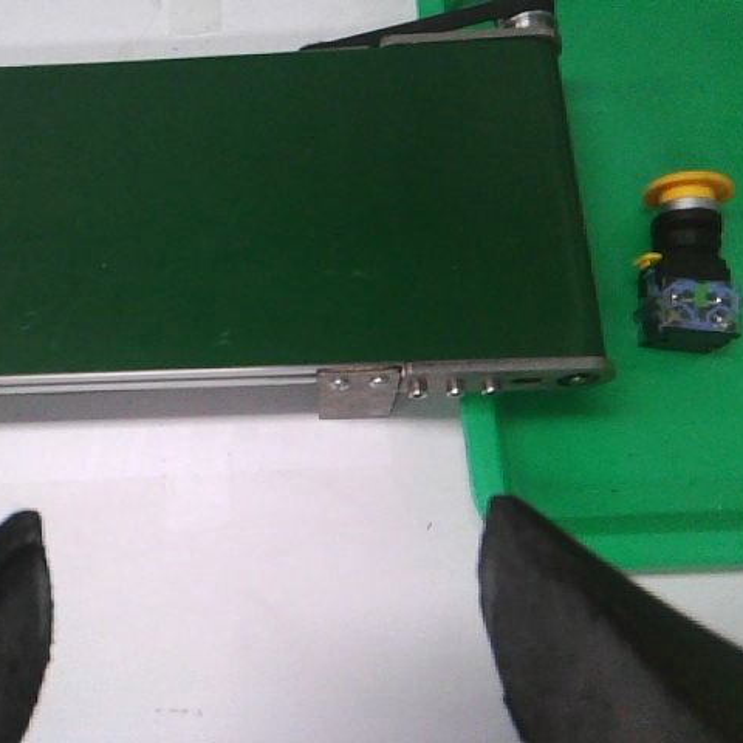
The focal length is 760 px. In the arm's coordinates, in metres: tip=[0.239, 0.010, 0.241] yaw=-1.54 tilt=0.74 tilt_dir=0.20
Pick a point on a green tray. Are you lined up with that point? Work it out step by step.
Green tray: pixel (644, 460)
Where the gripper would land if lowered vertically: (355, 616)
Error right in the picture ≈ 0.132 m
Error up in the picture ≈ 0.061 m
Picture right, in the arm's axes = (cos(yaw), sin(yaw)) = (cos(-1.54), sin(-1.54)) = (0.031, -1.000)
Picture up, in the arm's axes = (-sin(yaw), cos(yaw)) = (1.000, 0.031)
Move = error right · picture right + error up · picture up = 0.132 · (0.031, -1.000) + 0.061 · (1.000, 0.031) = (0.065, -0.130) m
New position = tip + move = (0.239, 0.010) + (0.065, -0.130) = (0.304, -0.120) m
Length of the move = √(0.065² + (-0.130)²) = 0.145 m
Lined up (within 0.02 m)? 0.145 ≥ 0.02, so no
